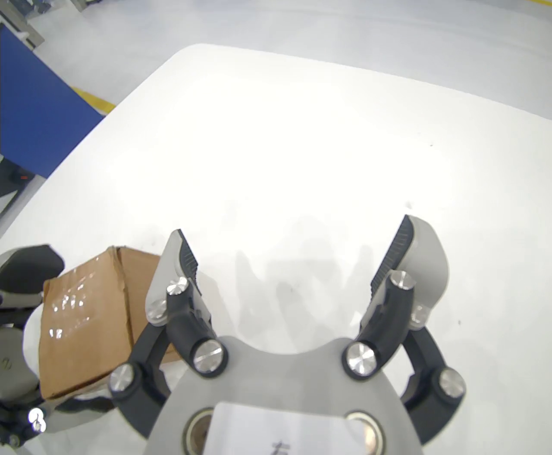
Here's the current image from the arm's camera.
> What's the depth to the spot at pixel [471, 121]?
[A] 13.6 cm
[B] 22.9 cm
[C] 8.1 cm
B
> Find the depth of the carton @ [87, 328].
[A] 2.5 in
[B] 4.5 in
B
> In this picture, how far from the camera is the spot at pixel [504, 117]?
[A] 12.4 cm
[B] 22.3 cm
B
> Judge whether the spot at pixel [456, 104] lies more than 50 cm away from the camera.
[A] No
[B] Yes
A
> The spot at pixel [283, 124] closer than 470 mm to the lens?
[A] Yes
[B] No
A
